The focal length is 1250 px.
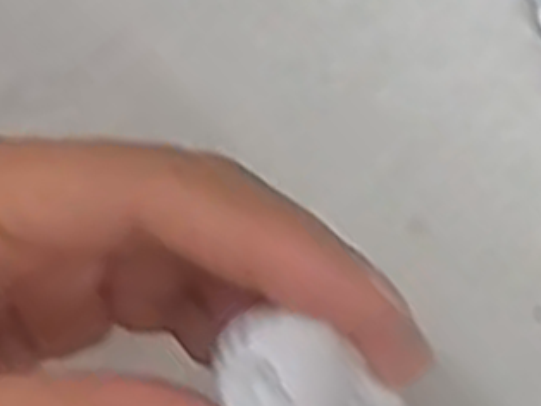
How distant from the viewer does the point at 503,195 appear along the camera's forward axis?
280 millimetres

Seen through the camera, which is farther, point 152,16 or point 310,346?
point 152,16

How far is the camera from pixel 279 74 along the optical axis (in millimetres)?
285

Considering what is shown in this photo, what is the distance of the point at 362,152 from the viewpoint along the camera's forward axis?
11.13 inches

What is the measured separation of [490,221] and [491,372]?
0.033 meters

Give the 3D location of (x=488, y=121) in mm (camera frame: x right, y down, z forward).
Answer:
(50, -18, 282)

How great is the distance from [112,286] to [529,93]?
0.365ft

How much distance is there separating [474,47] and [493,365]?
72 mm

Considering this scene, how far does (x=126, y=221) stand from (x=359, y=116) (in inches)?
4.36

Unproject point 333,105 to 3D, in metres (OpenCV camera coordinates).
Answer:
(0.014, -0.022, 0.284)

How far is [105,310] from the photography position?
228 millimetres

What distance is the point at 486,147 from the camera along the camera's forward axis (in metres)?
0.282

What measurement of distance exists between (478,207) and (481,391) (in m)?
0.040

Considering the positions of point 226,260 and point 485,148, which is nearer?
point 226,260

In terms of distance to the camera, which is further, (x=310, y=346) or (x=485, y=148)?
(x=485, y=148)

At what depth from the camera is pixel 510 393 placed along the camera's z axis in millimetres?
276

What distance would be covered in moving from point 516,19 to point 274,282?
129mm

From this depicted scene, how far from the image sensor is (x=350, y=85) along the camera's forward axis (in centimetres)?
28.4

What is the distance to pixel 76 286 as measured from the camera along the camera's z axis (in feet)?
0.722

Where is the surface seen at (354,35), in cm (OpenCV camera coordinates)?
(1.9, -3.9, 28.5)

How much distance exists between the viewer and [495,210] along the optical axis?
28.0cm
